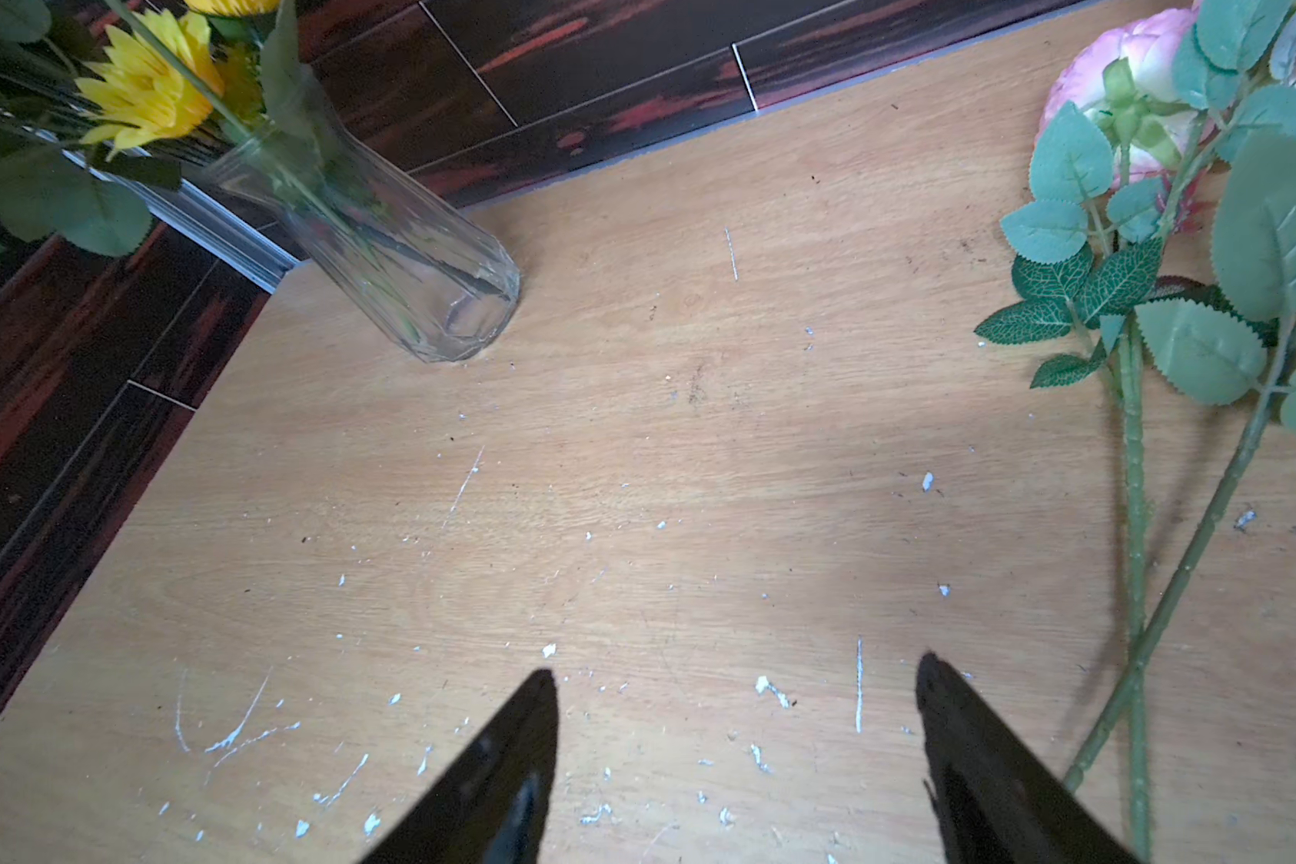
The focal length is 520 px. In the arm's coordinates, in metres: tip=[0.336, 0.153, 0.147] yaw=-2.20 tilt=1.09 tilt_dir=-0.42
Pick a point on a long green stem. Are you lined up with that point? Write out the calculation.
Long green stem: at (1257, 423)
Going straight down, the gripper lands at: (859, 736)
Offset right in the picture ≈ 0.158 m
Offset up in the picture ≈ 0.088 m
Picture right, in the arm's axes = (cos(yaw), sin(yaw)) = (cos(-2.20), sin(-2.20)) = (-0.589, -0.808)
Picture up, in the arm's axes = (-sin(yaw), cos(yaw)) = (0.808, -0.589)
Move = offset right * picture right + offset up * picture up = 0.158 * (-0.589, -0.808) + 0.088 * (0.808, -0.589) = (-0.022, -0.179) m
New position = tip + move = (0.336, 0.153) + (-0.022, -0.179) = (0.314, -0.026) m
Length of the move = sqrt((-0.022)^2 + (-0.179)^2) = 0.180 m
Lined up (within 0.02 m)? 0.180 >= 0.02, so no
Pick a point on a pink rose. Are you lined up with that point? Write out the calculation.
Pink rose: at (1144, 42)
Going straight down, the gripper lands at: (859, 736)
Offset right in the picture ≈ 0.180 m
Offset up in the picture ≈ 0.261 m
Picture right, in the arm's axes = (cos(yaw), sin(yaw)) = (cos(-2.20), sin(-2.20)) = (-0.589, -0.808)
Picture up, in the arm's axes = (-sin(yaw), cos(yaw)) = (0.808, -0.589)
Move = offset right * picture right + offset up * picture up = 0.180 * (-0.589, -0.808) + 0.261 * (0.808, -0.589) = (0.105, -0.299) m
New position = tip + move = (0.336, 0.153) + (0.105, -0.299) = (0.441, -0.146) m
Length of the move = sqrt(0.105^2 + (-0.299)^2) = 0.317 m
Lined up (within 0.02 m)? 0.317 >= 0.02, so no
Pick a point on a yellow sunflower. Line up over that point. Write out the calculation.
Yellow sunflower: at (151, 106)
Going straight down, the gripper lands at: (859, 736)
Offset right in the picture ≈ -0.289 m
Offset up in the picture ≈ 0.248 m
Picture right, in the arm's axes = (cos(yaw), sin(yaw)) = (cos(-2.20), sin(-2.20)) = (-0.589, -0.808)
Picture up, in the arm's axes = (-sin(yaw), cos(yaw)) = (0.808, -0.589)
Move = offset right * picture right + offset up * picture up = -0.289 * (-0.589, -0.808) + 0.248 * (0.808, -0.589) = (0.371, 0.087) m
New position = tip + move = (0.336, 0.153) + (0.371, 0.087) = (0.707, 0.240) m
Length of the move = sqrt(0.371^2 + 0.087^2) = 0.381 m
Lined up to begin with (within 0.02 m)? 0.381 >= 0.02, so no
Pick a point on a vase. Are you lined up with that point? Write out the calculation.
Vase: at (427, 273)
Going straight down, the gripper lands at: (859, 736)
Offset right in the picture ≈ -0.262 m
Offset up in the picture ≈ 0.266 m
Picture right, in the arm's axes = (cos(yaw), sin(yaw)) = (cos(-2.20), sin(-2.20)) = (-0.589, -0.808)
Picture up, in the arm's axes = (-sin(yaw), cos(yaw)) = (0.808, -0.589)
Move = offset right * picture right + offset up * picture up = -0.262 * (-0.589, -0.808) + 0.266 * (0.808, -0.589) = (0.369, 0.055) m
New position = tip + move = (0.336, 0.153) + (0.369, 0.055) = (0.705, 0.208) m
Length of the move = sqrt(0.369^2 + 0.055^2) = 0.373 m
Lined up (within 0.02 m)? 0.373 >= 0.02, so no
